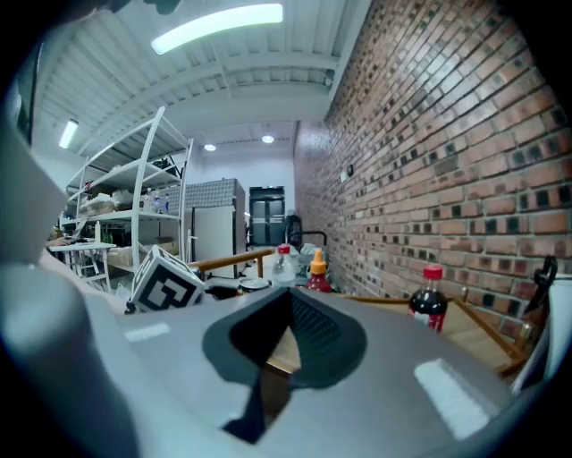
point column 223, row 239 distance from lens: 2.2m.
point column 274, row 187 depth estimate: 5.6m.
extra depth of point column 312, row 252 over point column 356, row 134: 0.9m.
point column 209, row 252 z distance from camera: 2.2m.
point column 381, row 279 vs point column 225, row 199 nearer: Point column 381, row 279.
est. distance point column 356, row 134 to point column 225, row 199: 2.1m.
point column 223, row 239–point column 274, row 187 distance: 3.8m.
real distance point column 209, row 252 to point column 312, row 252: 1.8m.
